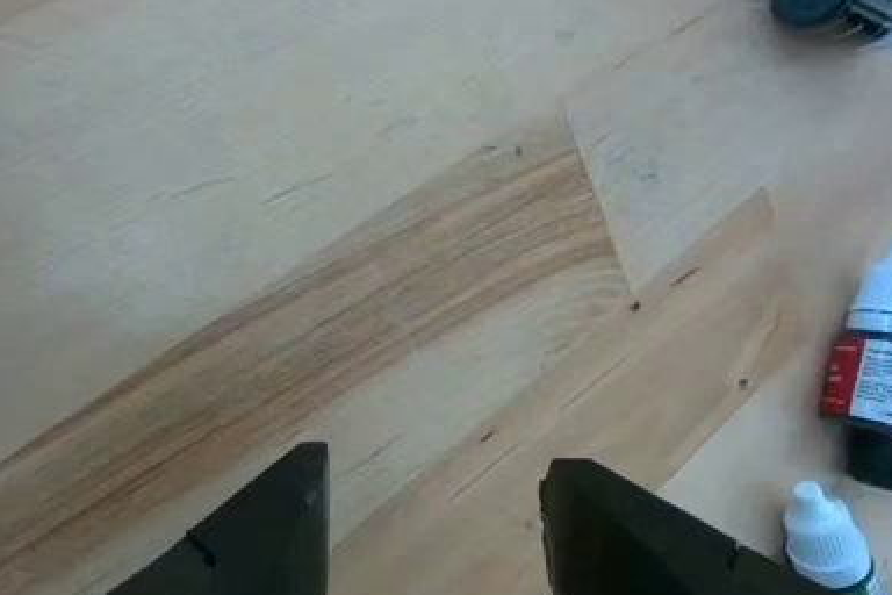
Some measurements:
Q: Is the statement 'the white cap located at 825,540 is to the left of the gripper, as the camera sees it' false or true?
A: false
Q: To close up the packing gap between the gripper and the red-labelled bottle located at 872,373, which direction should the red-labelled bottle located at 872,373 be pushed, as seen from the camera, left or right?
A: left
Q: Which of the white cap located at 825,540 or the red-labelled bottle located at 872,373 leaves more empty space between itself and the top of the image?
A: the white cap
